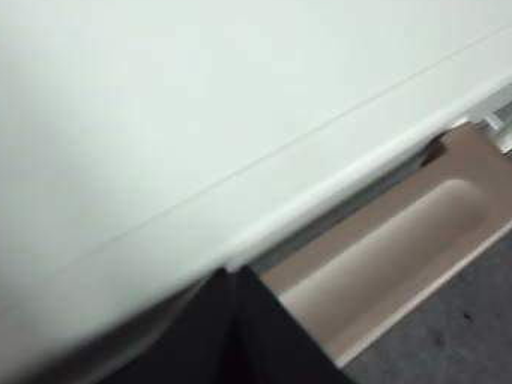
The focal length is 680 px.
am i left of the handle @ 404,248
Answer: Yes
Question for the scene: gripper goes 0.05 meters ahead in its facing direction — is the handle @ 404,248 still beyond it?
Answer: No
